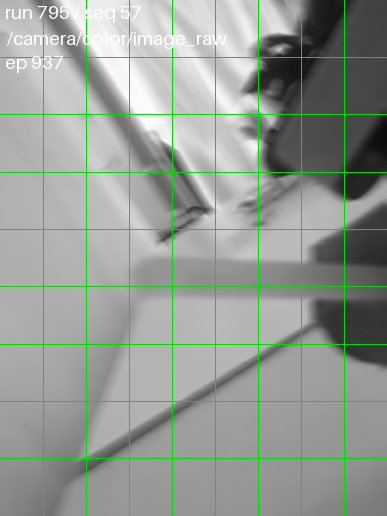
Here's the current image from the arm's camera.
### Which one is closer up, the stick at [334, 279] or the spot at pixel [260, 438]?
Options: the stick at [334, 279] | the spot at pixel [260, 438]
the stick at [334, 279]

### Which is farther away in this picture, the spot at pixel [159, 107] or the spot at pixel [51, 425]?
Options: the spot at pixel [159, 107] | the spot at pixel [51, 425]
the spot at pixel [159, 107]

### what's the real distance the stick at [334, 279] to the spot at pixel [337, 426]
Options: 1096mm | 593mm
593mm

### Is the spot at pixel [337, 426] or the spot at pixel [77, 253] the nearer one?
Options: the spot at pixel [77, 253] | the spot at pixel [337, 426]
the spot at pixel [337, 426]

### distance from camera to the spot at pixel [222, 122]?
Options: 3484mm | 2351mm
3484mm

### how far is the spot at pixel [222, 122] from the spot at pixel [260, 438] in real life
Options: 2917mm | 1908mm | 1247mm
2917mm

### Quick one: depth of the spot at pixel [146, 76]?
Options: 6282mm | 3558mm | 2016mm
3558mm

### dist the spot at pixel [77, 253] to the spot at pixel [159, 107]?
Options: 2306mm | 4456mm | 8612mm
2306mm

